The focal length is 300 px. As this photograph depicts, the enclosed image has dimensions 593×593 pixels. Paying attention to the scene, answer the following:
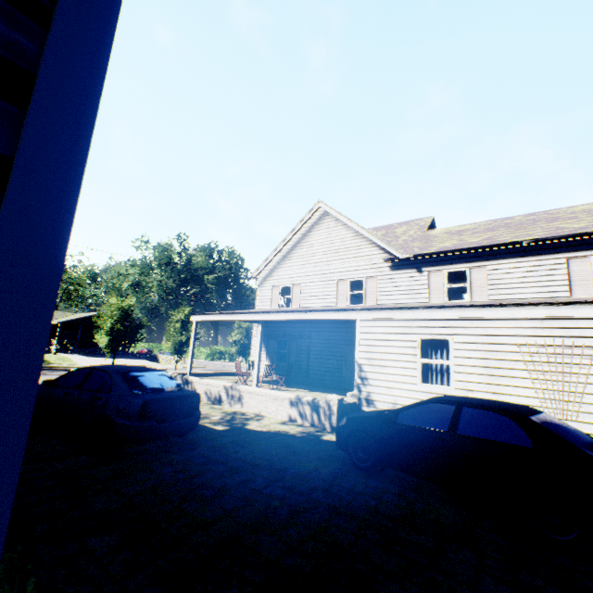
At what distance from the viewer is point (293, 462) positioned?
20.2 feet

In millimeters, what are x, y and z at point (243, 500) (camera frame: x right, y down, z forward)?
(-806, 3093, 4488)

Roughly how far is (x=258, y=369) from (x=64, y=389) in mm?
7577

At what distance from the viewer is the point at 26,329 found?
67cm

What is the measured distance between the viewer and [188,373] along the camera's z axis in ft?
53.0

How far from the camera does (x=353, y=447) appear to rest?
6.24 m

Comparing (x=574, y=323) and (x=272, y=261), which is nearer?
(x=574, y=323)

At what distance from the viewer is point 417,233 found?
698 inches

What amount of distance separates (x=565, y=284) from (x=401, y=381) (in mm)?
7929

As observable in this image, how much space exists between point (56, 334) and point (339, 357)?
48858mm

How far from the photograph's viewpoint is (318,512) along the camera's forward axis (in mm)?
4293

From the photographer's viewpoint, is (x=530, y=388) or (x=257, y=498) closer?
(x=257, y=498)

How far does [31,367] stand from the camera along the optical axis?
670 mm

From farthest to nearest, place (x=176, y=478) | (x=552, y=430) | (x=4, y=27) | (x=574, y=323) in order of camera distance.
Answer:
(x=574, y=323) → (x=176, y=478) → (x=552, y=430) → (x=4, y=27)

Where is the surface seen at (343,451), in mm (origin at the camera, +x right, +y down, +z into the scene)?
(1120, 3715, 7098)

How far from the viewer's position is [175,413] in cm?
648

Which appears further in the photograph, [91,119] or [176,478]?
[176,478]

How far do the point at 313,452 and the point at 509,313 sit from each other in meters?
6.43

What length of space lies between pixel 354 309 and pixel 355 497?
671 centimetres

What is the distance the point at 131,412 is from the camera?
19.2ft

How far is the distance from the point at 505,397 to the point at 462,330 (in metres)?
2.00

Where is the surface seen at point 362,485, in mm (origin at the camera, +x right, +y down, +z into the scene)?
(1191, 3388, 5328)

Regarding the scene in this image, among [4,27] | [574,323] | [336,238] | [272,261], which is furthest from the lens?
[272,261]
